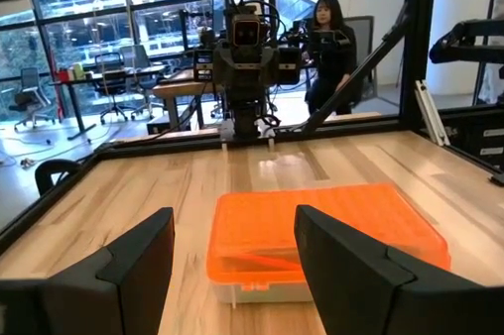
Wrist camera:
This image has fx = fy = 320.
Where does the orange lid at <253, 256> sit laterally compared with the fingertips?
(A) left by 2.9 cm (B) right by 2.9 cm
B
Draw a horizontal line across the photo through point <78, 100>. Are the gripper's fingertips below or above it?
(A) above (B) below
B
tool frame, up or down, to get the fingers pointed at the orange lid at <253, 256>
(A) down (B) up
A
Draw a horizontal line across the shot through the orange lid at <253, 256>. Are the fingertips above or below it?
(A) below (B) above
B
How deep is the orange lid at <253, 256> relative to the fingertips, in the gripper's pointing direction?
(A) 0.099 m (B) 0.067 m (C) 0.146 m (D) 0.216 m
C
